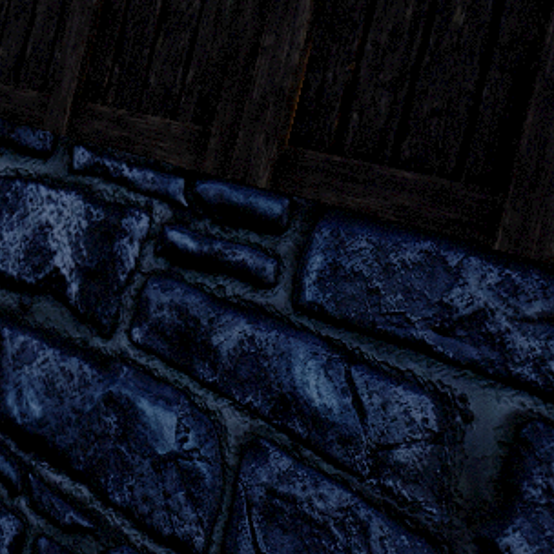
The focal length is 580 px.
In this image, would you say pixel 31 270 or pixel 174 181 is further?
pixel 31 270

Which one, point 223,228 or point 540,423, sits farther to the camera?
point 223,228

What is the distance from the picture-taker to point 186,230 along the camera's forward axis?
91.9 inches

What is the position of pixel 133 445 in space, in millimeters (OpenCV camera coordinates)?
(-584, 656, 2496)

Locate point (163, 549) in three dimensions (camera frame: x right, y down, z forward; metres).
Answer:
(-0.44, 1.01, 2.44)

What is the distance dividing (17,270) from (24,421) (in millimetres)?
693

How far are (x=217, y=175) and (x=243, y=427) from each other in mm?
937

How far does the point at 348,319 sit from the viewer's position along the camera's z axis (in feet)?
6.67

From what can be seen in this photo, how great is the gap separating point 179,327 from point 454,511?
113 cm

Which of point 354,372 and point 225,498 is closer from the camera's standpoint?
point 354,372

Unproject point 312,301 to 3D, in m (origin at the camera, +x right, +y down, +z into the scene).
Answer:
(0.12, 0.07, 2.09)

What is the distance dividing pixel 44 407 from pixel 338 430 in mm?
1419

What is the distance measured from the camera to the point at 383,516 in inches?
79.4

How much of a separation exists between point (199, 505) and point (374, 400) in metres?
0.83

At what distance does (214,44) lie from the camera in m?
2.18

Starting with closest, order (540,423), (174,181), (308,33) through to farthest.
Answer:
(540,423), (308,33), (174,181)

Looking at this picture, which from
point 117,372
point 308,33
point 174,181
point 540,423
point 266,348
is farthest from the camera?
point 117,372

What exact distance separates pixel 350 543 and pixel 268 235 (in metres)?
1.04

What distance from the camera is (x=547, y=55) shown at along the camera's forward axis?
1605mm

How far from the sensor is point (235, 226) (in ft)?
7.30

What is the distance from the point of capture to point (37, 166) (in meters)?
2.74

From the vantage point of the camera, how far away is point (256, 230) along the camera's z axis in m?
2.18

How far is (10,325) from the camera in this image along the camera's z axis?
2845 mm
